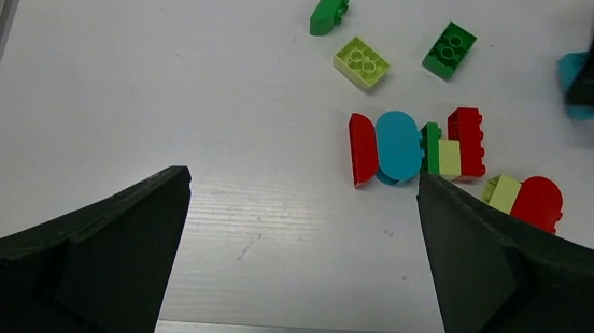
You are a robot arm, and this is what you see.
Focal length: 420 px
The green brick near 453,45 is the target; the vertical direction the pale yellow-green brick near 501,190 needs to travel in the image is up.
With respect to the pale yellow-green brick near 501,190, the fingertips show up on the left side of the frame.
Horizontal side of the green brick near 453,45 where the fingertips appear: left
